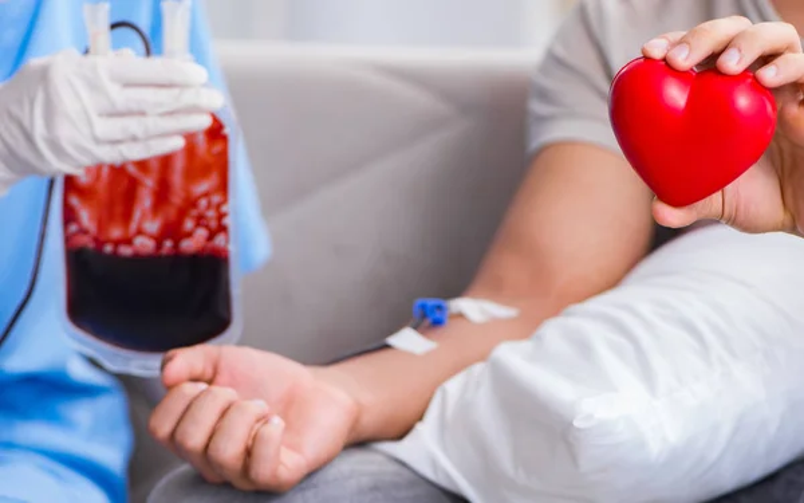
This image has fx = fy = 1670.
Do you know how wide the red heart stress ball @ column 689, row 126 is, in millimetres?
Around 75 millimetres across.
